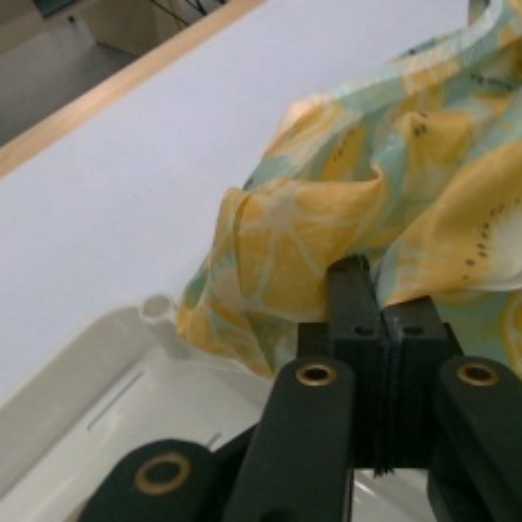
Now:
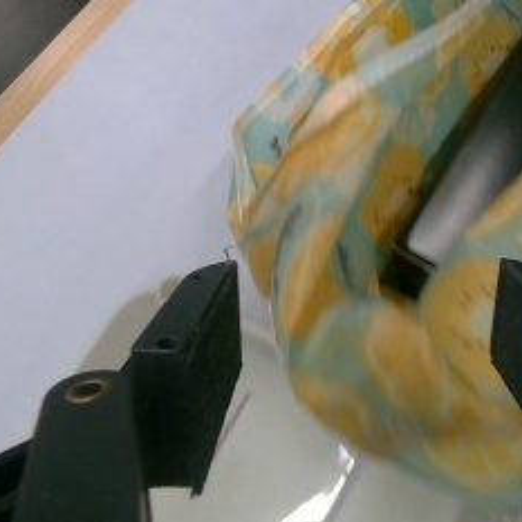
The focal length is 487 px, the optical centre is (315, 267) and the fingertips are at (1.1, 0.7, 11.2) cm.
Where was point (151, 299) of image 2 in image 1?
[132, 313]
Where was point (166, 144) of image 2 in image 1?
[183, 175]
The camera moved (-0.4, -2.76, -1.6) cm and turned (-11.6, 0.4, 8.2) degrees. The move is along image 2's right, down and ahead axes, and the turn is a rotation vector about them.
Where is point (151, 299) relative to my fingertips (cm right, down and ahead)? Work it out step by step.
Match in image 1: (132, 313)
Lens distortion: small
Corrected for the turn = (132, 313) rotated by (11.6, -0.4, -8.2) degrees = (130, 240)
Parallax in y = 240 - 299 = -59 px
Pixels from centre = 240 - 267 = -27 px
Depth = (focal length · move down - pixels from centre · move ahead) / parallax = (487 · (-2.76) - (-27) · (-1.6)) / (-59) = (-1344.12 - 43.2) / (-59) = -1387.32 / (-59) = 23.5 cm
Right of the camera = (x - centre x) · depth / focal length = (151 - 315) · 23.5 / 487 = -7.9 cm
Down from the camera = (y - centre y) · depth / focal length = (299 - 267) · 23.5 / 487 = 1.5 cm
Offset = (right, down, depth) - fingertips = (-7.9, 1.5, 23.5) - (1.1, 0.7, 11.2) = (-9.0, 0.8, 12.3) cm
Would closing now pinch that exact spot? no
